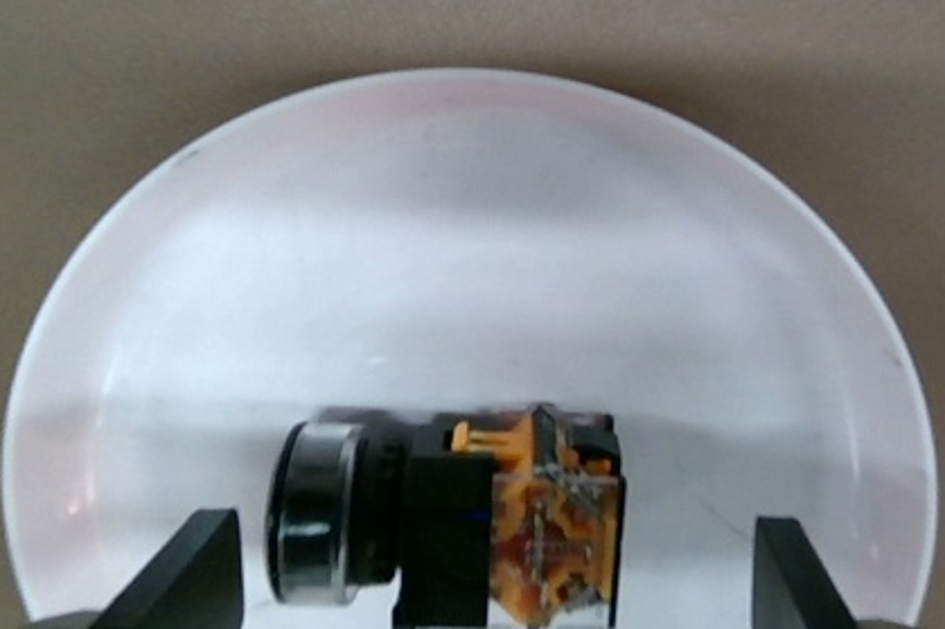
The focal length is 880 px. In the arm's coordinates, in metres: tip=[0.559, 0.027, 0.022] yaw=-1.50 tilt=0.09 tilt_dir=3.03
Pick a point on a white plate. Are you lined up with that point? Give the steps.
White plate: pixel (434, 240)
Going straight down, the gripper lands at: (505, 537)
Offset right in the picture ≈ -0.014 m
Offset up in the picture ≈ 0.052 m
Picture right, in the arm's axes = (cos(yaw), sin(yaw)) = (cos(-1.50), sin(-1.50)) = (0.071, -0.997)
Picture up, in the arm's axes = (-sin(yaw), cos(yaw)) = (0.997, 0.071)
Move = offset right · picture right + offset up · picture up = -0.014 · (0.071, -0.997) + 0.052 · (0.997, 0.071) = (0.051, 0.018) m
Goal = tip + move = (0.559, 0.027) + (0.051, 0.018) = (0.610, 0.045) m
Distance to move = √(0.051² + 0.018²) = 0.054 m
Lined up (within 0.02 m)? 0.054 ≥ 0.02, so no
